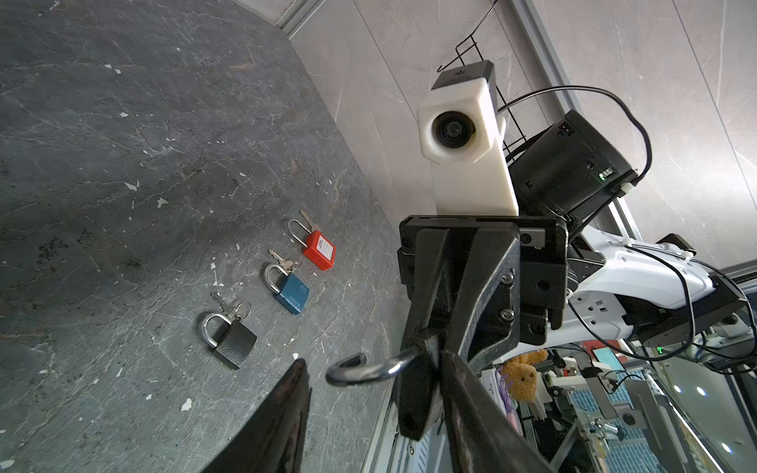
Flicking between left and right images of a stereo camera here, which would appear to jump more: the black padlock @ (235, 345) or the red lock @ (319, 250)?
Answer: the black padlock
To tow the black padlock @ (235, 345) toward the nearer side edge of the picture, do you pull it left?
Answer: yes
